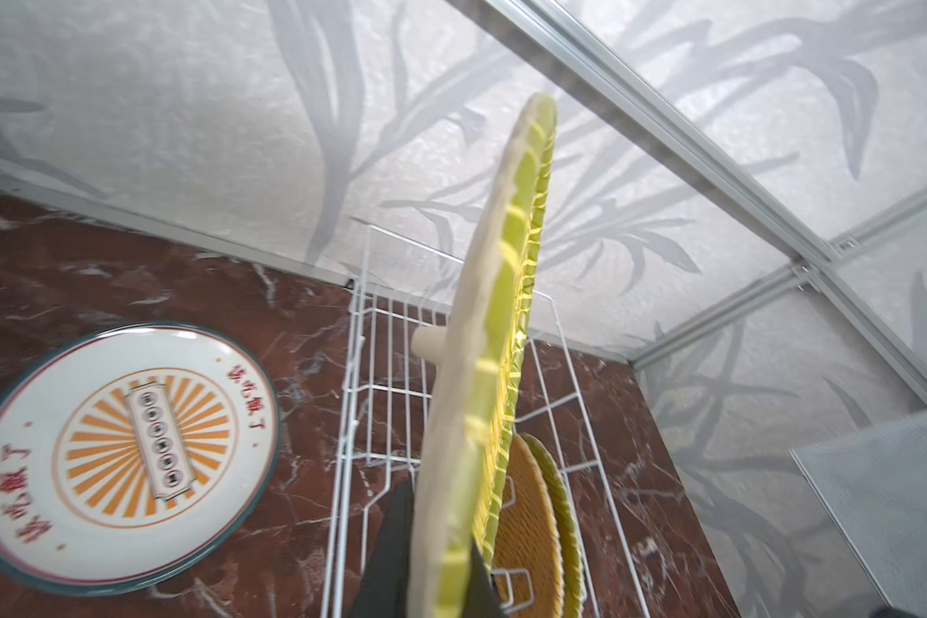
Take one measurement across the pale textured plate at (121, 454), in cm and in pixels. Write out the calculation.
Real span ~ 19.2 cm
Edge pixels: (64, 349), (179, 570)
Apparent span = sqrt((179 - 64)**2 + (570 - 349)**2) = 249 px
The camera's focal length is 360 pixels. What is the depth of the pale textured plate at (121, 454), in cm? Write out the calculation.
Depth = focal length * real span / apparent span = 360 * 19.2 / 249 = 27.8 cm
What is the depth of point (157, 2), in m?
0.303
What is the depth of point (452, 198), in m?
0.492
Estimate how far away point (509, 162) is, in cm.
8.0
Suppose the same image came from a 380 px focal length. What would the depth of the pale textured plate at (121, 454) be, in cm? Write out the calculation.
Depth = focal length * real span / apparent span = 380 * 19.2 / 249 = 29.3 cm
